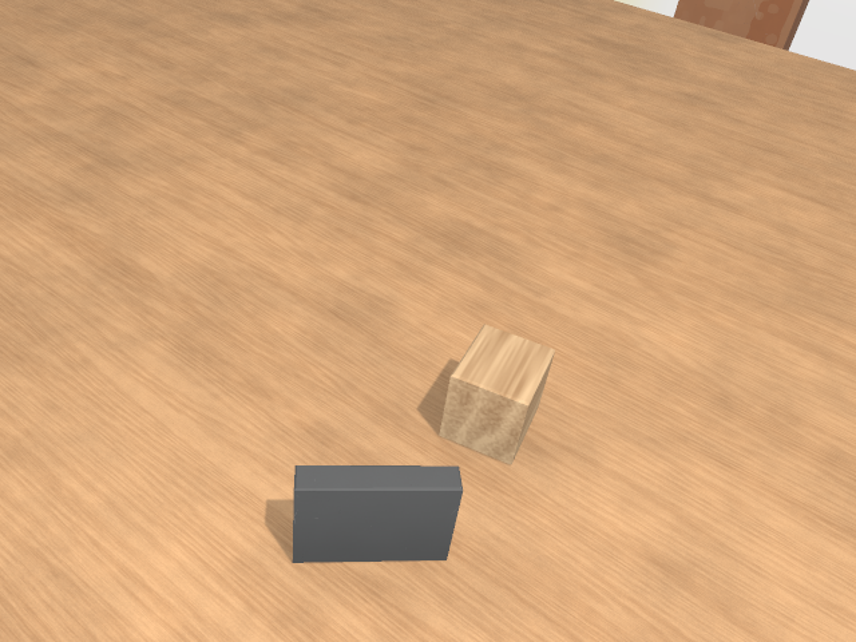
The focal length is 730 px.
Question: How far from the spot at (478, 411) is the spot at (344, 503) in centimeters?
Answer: 9

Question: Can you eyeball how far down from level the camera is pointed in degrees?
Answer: 37

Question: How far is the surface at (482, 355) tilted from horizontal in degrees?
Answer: 0

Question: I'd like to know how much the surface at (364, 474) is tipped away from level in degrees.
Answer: 0

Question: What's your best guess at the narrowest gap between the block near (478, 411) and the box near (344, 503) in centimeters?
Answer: 5

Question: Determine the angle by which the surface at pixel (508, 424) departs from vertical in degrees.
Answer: 0

